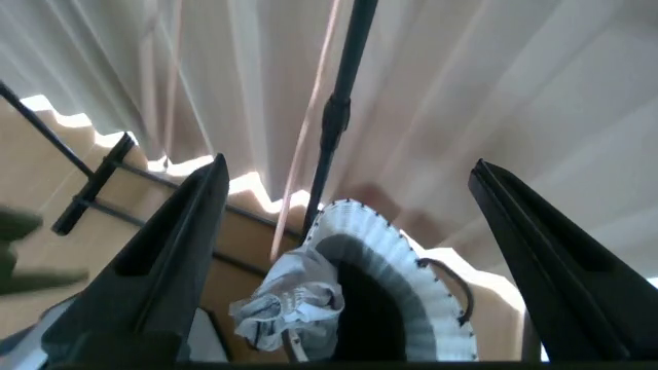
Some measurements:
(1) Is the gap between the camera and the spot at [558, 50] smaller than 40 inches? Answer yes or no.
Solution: yes
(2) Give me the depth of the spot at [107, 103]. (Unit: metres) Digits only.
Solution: 0.901
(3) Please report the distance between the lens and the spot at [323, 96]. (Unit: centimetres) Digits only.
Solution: 66.3
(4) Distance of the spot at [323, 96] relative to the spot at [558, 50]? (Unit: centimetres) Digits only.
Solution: 38.8
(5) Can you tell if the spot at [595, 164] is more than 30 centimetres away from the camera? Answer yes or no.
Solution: yes
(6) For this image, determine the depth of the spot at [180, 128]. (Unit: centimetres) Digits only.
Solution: 91.8
